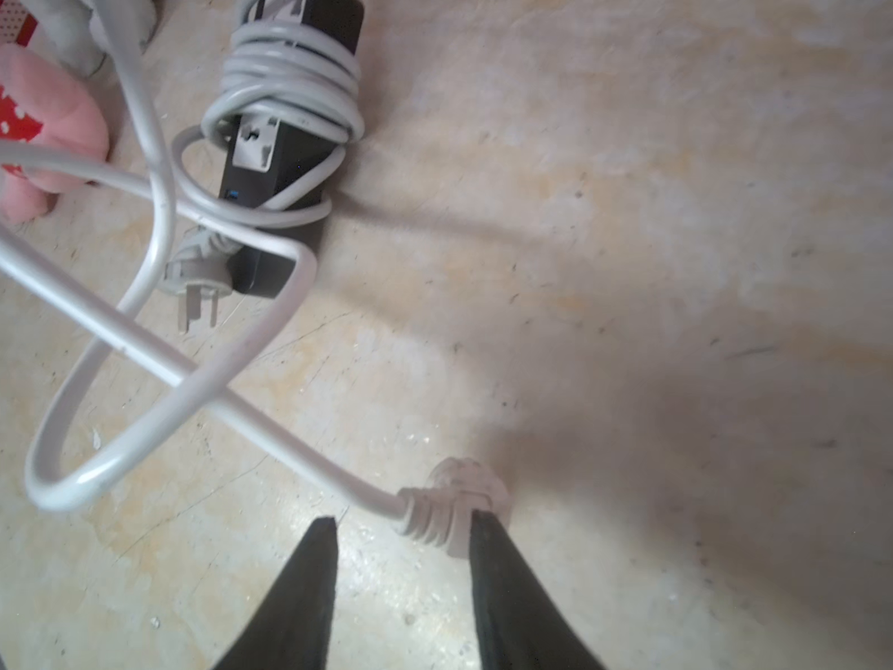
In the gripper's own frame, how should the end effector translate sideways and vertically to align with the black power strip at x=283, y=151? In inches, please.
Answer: You'd move 2.3 inches to the left and 3.1 inches up.
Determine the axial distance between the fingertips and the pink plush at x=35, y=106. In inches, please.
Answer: The pink plush at x=35, y=106: 10.5 inches.
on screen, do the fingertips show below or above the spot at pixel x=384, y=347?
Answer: In the image, the fingertips are below the spot at pixel x=384, y=347.
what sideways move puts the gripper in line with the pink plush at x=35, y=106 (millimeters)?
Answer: Best guess: 282 millimeters to the left.
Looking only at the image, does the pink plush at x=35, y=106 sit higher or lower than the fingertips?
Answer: The pink plush at x=35, y=106 is higher in the image.
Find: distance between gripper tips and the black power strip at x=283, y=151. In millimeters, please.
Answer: 174 millimeters from the fingertips.
